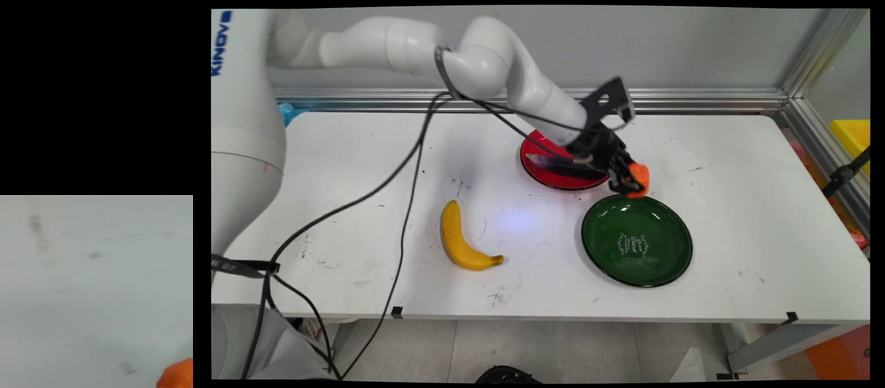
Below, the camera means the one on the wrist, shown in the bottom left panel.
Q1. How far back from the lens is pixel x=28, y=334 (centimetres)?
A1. 35.8 centimetres

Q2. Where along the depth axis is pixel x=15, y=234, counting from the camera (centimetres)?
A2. 40.9 centimetres

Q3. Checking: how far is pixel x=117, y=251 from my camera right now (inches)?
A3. 15.2 inches

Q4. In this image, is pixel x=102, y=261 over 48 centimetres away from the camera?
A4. no

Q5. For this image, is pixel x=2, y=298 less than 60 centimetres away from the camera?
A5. yes

